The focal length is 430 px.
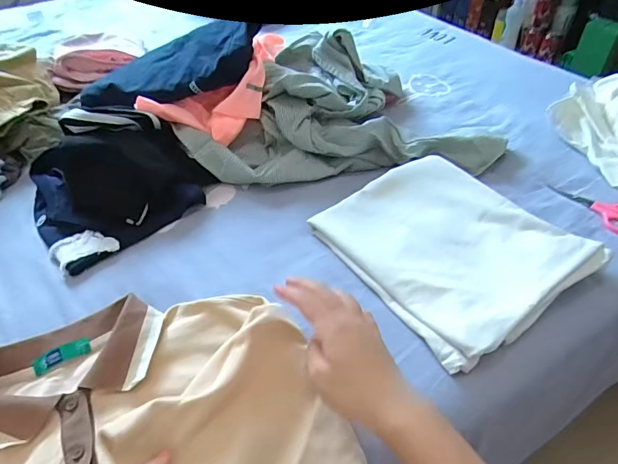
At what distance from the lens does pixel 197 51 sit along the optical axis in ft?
2.127

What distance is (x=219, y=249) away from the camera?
53.3 cm

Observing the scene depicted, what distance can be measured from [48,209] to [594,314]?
66.7cm

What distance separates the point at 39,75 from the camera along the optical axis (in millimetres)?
743

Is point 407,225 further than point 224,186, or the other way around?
point 224,186

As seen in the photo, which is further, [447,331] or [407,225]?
[407,225]

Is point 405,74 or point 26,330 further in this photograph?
point 405,74

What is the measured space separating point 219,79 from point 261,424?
47.8cm

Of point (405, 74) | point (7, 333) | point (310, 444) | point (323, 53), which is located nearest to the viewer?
point (310, 444)

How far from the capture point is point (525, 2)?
4.795ft

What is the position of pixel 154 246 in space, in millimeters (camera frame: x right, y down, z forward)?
(-194, 18, 543)

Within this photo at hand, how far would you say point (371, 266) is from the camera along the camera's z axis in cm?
47.7

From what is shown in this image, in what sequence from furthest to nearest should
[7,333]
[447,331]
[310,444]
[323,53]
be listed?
[323,53]
[7,333]
[447,331]
[310,444]

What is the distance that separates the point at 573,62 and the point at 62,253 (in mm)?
1480

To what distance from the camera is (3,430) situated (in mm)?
375

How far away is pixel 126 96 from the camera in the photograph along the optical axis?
2.063 feet

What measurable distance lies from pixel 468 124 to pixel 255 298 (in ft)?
1.537

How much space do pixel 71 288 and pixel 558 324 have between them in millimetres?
533

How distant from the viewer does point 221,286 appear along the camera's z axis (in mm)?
491

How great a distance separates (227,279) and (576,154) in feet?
1.709

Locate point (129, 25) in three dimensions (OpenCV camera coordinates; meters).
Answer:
(-0.435, -0.501, 1.051)

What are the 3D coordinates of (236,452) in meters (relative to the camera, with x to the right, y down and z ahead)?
(-0.056, 0.171, 0.336)

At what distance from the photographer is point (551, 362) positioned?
442 millimetres
